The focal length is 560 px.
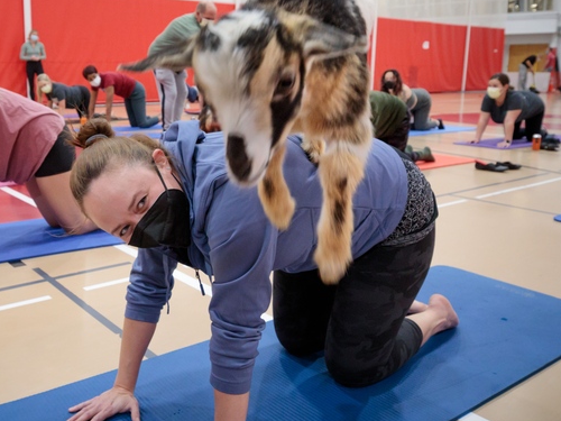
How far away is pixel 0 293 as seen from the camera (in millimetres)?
2734

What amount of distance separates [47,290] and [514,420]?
7.09 feet

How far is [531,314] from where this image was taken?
2585 millimetres

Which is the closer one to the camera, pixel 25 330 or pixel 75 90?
pixel 25 330

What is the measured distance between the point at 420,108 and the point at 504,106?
1758 millimetres

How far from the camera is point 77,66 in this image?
463 inches

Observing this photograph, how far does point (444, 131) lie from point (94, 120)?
8.29m

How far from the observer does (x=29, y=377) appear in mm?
2034

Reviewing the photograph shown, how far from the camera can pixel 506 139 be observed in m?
7.51

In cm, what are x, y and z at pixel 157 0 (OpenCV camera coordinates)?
(-275, -470, 1236)

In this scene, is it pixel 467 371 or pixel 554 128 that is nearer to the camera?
pixel 467 371

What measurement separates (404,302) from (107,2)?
11767 millimetres

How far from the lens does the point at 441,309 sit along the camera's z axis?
2.36 metres

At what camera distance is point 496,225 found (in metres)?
4.06

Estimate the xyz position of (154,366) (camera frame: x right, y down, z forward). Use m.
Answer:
(-0.47, 0.58, 2.08)

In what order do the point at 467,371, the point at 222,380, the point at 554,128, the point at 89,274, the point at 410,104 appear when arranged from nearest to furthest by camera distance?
1. the point at 222,380
2. the point at 467,371
3. the point at 89,274
4. the point at 410,104
5. the point at 554,128

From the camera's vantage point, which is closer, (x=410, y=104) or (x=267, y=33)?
(x=267, y=33)

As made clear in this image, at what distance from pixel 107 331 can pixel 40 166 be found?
1.44 metres

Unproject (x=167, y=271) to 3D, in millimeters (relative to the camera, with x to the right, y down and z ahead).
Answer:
(-337, 181, 1661)

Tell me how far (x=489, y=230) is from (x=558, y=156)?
362cm

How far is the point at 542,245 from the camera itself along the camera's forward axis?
11.9 ft

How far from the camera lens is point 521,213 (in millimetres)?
4362

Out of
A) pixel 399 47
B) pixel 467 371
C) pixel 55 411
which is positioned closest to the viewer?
pixel 55 411
